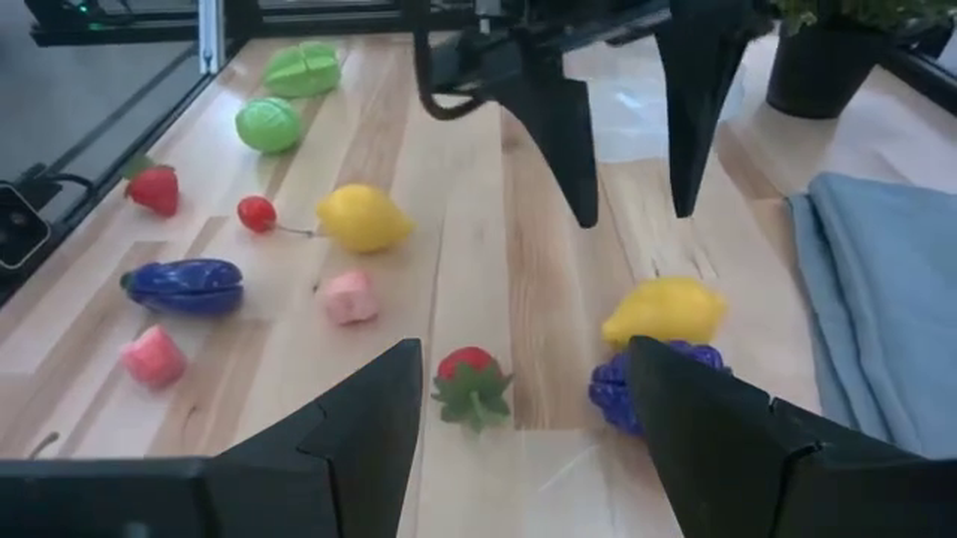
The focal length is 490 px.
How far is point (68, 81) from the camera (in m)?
0.555
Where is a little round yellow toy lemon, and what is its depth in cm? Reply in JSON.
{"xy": [367, 223], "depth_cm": 30.2}
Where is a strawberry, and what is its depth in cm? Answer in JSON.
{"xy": [470, 380], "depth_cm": 22.2}
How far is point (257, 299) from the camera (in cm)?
29.9
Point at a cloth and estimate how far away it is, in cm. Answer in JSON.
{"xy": [875, 229], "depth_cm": 28.8}
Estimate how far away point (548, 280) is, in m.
0.303
